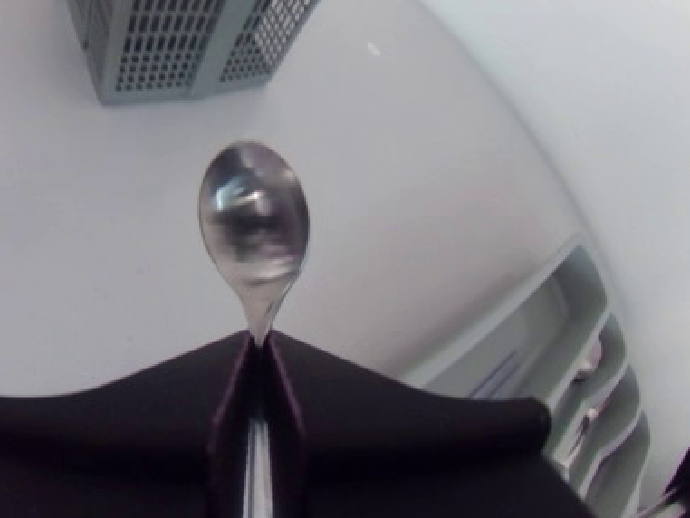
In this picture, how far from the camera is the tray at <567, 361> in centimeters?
31.2cm.
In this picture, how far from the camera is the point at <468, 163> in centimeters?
43.2cm.
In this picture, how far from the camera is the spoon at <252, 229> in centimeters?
9.3cm.
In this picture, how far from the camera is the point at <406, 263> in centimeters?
31.1cm.
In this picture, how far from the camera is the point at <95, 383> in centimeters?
16.5cm.
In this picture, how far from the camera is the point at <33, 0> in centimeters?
21.8cm.
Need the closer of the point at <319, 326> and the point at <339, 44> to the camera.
The point at <319, 326>.
